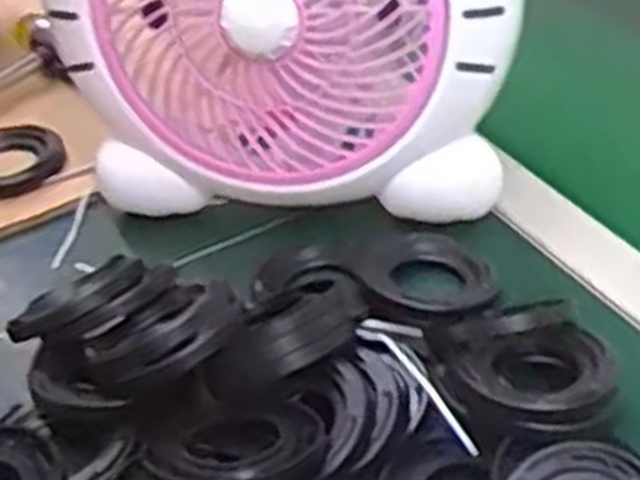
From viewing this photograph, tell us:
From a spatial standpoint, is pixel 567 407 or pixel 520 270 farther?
pixel 520 270

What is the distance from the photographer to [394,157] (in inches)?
23.83

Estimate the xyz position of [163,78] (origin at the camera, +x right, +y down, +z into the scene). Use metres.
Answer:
(-0.085, -0.088, 0.608)

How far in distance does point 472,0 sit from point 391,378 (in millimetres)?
198

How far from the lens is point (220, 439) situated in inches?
19.17

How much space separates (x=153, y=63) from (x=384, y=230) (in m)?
0.156

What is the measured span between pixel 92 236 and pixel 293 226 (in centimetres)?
12.3

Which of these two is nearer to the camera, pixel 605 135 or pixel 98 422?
pixel 98 422

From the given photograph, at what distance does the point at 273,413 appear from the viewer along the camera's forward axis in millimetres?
497

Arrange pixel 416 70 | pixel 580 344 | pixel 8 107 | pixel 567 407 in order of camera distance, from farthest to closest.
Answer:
pixel 8 107, pixel 416 70, pixel 580 344, pixel 567 407

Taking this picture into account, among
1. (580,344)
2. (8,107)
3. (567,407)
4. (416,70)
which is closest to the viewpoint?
(567,407)

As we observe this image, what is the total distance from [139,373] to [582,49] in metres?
0.446

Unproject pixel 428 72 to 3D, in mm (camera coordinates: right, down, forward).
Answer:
(58, -89, 579)

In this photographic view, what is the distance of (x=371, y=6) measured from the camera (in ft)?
1.852

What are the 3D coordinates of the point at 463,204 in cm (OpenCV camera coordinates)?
(8.3, -2.1, 62.7)

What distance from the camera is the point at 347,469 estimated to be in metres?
0.472

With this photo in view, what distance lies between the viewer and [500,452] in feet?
1.541

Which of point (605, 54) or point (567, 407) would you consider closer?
point (567, 407)

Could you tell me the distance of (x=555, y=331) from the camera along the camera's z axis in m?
0.514

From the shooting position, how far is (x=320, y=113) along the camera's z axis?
60.1 cm

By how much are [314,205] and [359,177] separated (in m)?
0.034

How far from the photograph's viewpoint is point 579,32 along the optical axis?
0.788 metres

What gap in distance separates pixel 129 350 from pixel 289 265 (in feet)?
0.454
